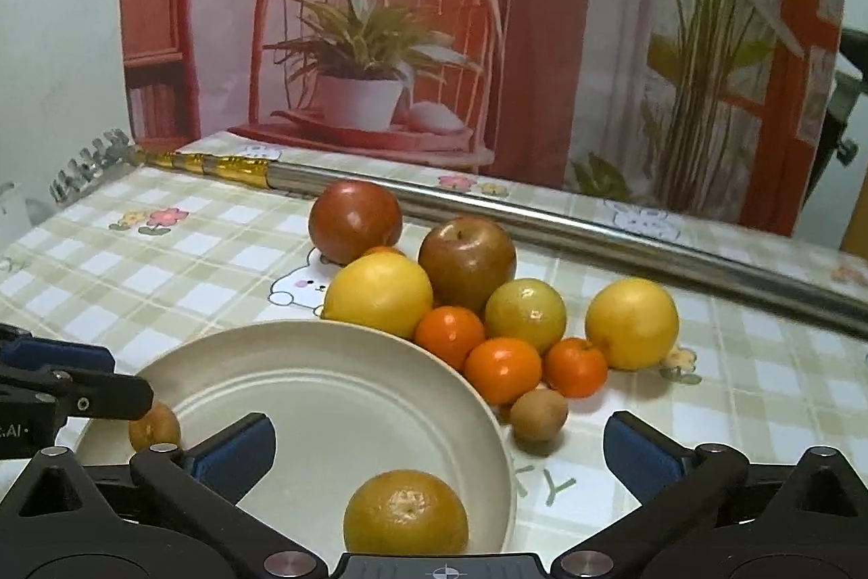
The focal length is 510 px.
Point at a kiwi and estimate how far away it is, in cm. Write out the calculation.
Pixel: (538, 415)
Edges: (509, 414), (567, 414)
Size in pixels = 567 - 509 = 58 px
Physical size ≈ 3.0 cm
Distance = focal length * physical size / size in pixels = 510 * 3.0 / 58 = 26.4 cm
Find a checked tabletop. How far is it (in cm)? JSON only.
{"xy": [768, 400], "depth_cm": 28.1}
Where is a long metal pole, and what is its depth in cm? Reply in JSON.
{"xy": [599, 231], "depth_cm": 40.8}
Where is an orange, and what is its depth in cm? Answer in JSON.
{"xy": [406, 512], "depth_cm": 15.4}
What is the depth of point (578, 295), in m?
0.38
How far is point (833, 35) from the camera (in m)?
0.51
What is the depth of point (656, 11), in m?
0.59
